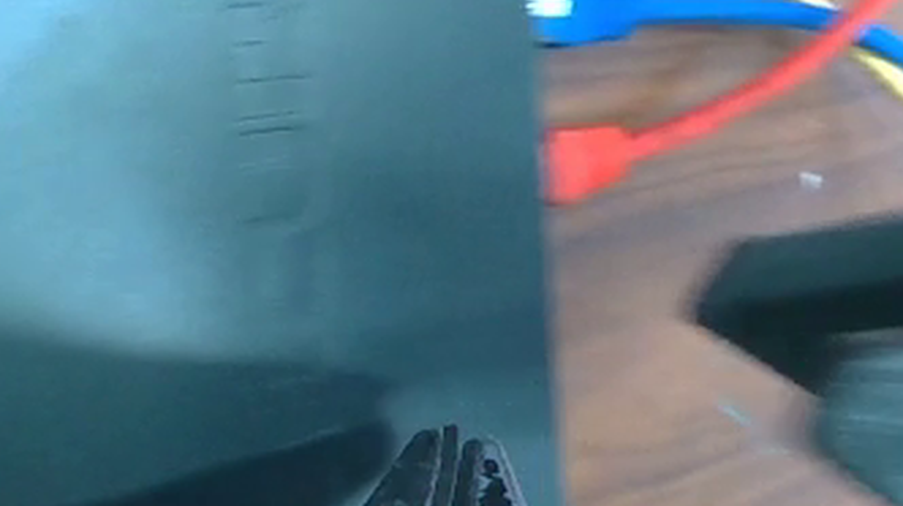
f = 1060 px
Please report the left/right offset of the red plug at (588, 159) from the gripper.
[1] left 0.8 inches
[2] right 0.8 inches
2
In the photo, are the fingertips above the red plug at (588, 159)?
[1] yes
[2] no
2
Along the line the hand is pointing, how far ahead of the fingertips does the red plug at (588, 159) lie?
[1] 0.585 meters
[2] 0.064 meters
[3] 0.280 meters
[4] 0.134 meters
2
